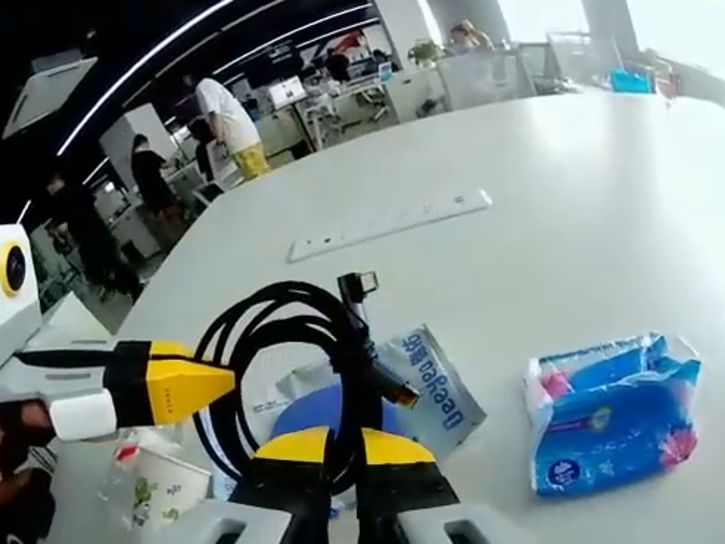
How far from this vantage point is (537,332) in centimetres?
22.4

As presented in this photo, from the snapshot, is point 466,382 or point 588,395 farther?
point 466,382

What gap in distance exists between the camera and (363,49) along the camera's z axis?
4.592 m

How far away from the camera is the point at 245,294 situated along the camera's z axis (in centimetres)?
42.2

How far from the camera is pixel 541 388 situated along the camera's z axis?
16.5 centimetres

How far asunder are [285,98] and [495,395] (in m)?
3.449

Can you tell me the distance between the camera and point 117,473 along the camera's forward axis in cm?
16.8

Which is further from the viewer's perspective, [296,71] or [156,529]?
[296,71]

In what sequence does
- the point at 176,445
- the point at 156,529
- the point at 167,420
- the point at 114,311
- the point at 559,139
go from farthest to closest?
1. the point at 114,311
2. the point at 559,139
3. the point at 176,445
4. the point at 156,529
5. the point at 167,420

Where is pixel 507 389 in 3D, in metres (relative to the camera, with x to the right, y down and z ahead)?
(0.108, 0.084, 0.199)

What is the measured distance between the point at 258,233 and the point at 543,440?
563mm

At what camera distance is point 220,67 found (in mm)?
4108

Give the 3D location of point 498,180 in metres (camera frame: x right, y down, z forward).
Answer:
(0.208, -0.141, 0.428)

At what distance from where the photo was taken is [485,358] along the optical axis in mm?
226

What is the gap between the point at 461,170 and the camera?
491 millimetres

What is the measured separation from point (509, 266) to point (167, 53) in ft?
18.249

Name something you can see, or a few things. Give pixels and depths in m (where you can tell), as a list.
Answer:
- blue tissue pack (615,412)
- white paper cup (161,484): 0.155 m
- clear plastic packet (423,378)

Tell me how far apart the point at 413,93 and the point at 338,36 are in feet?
11.153
